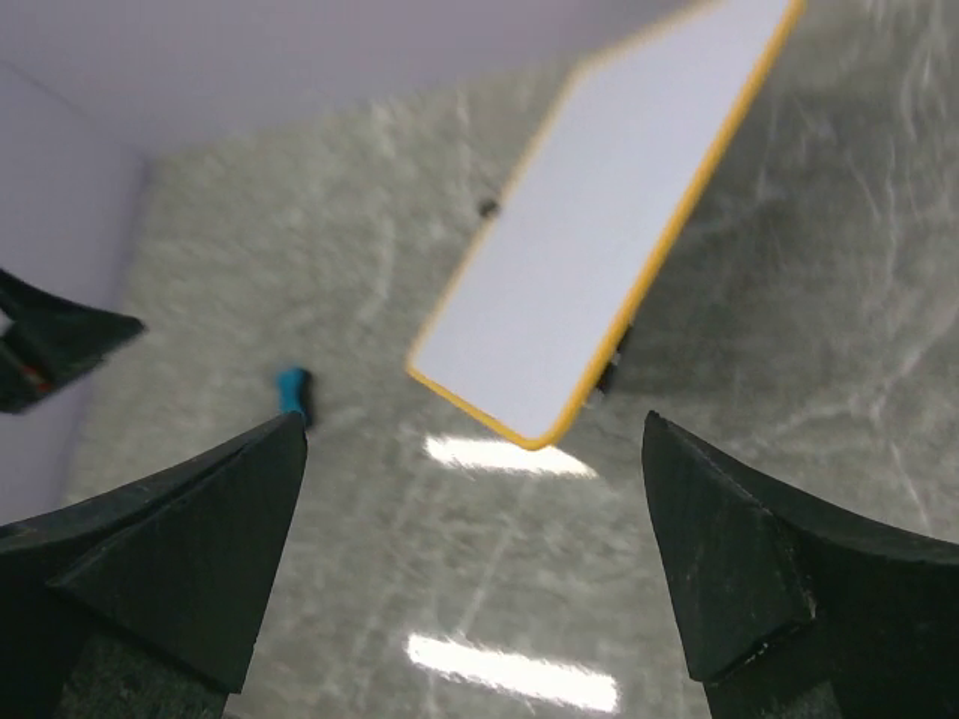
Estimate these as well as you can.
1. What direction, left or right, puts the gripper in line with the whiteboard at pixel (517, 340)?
right
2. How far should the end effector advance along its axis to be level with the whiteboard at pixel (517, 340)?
0.179 m
